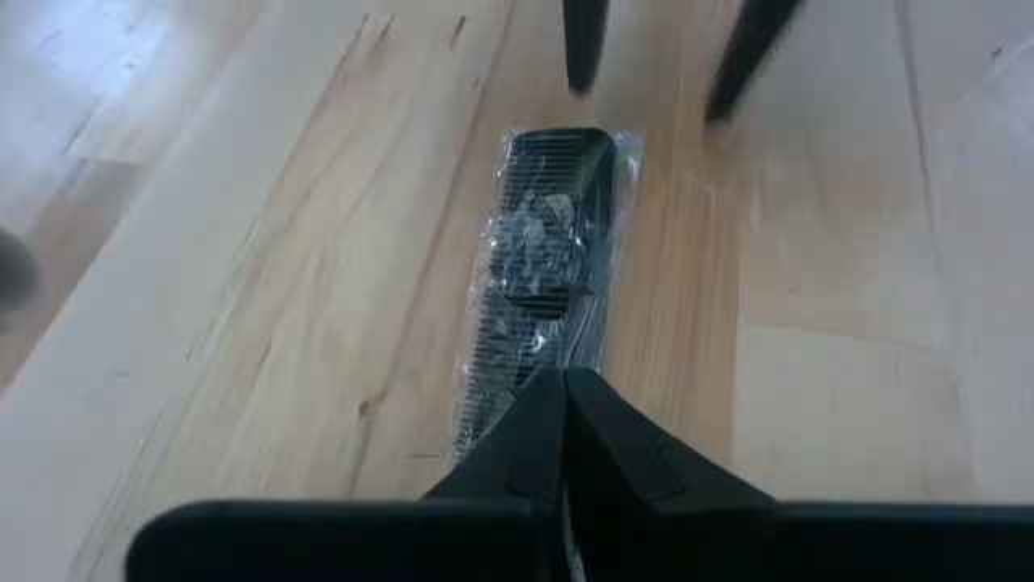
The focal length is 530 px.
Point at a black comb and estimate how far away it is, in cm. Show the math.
Position in the image: (543, 293)
Opposite edges: (483, 284), (605, 307)
Size in the image = sqrt((605 - 483)**2 + (307 - 284)**2) = 124 px
True size ~ 2.8 cm
Distance = focal length * true size / size in the image = 530 * 2.8 / 124 = 12.0 cm
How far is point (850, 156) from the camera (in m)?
0.125
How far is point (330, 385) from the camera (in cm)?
11.5
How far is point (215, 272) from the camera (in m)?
0.132
